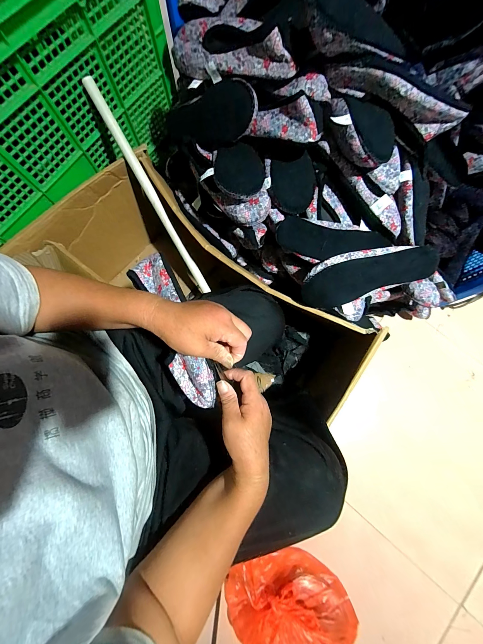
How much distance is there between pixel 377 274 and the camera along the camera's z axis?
513 mm

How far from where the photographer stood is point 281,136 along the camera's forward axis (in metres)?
0.471

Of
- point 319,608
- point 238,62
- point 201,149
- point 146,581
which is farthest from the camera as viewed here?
point 319,608

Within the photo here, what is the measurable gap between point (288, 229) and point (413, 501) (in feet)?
3.026

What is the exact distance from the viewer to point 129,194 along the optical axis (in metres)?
0.687

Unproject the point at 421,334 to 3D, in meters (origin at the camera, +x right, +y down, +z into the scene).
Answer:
(0.612, 0.043, 0.872)

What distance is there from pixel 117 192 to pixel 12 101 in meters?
0.233

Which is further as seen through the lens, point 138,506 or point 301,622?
point 301,622

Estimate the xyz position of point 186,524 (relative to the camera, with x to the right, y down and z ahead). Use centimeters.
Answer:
(-6.9, 25.8, 32.5)

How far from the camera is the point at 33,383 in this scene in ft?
0.776

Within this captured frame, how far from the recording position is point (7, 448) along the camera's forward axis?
0.652 ft

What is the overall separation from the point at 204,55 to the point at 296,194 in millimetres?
288

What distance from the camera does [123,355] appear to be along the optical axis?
1.347 feet

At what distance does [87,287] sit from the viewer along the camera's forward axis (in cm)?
32.2

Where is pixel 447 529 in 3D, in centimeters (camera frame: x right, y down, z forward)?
(61.6, 62.2, 76.8)

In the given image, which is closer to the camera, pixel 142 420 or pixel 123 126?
pixel 142 420

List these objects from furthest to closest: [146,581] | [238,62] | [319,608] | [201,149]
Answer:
[319,608], [201,149], [238,62], [146,581]

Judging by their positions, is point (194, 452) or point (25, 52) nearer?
point (194, 452)

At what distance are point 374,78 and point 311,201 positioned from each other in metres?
0.205

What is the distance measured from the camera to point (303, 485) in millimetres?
351

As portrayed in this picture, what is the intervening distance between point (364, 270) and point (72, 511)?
551mm

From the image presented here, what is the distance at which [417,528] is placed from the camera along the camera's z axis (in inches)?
30.51

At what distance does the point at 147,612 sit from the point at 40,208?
77.5 centimetres
